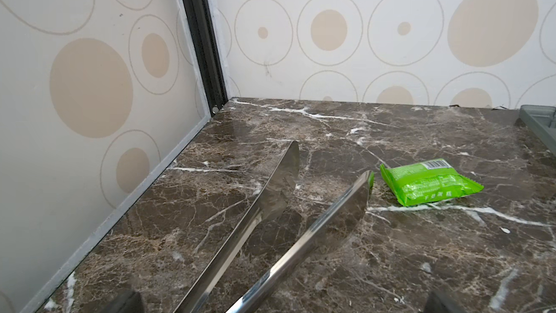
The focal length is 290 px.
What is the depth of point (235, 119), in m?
0.45
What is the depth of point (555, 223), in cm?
24.5
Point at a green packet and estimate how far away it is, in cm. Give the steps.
Location: (427, 181)
Endpoints: (430, 160), (434, 202)
Apparent size = √((434 - 430)² + (202 - 160)²) = 42 px
Real size ≈ 4.0 cm
Distance = focal length · real size / apparent size = 290 · 4.0 / 42 = 27.6 cm
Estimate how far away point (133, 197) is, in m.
0.39
